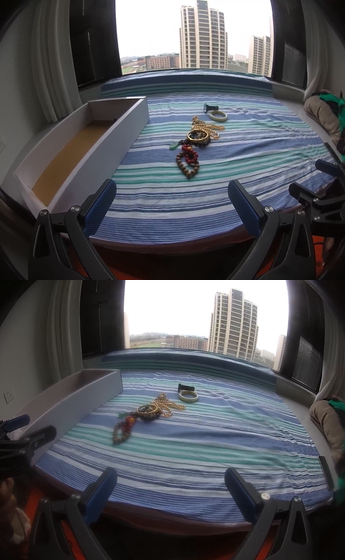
- Work out how far point (85, 204) is from the camera's viewpoint. Report lengths in cm. No need to be exact. Number only.
= 7
- I'm wondering how far point (104, 92) is from the dark watch located at (210, 107). Report lengths in cm. No need to be exact. Number only.
= 66
- Tell me how far into the scene the dark watch located at (210, 107) sits, measured from the camera. Report lengths in cm. No need to be exact. Number only.
= 54
- Q: distance between the white open box located at (131, 127) and point (210, 79) in cm? No need to be exact. Number only.
= 62
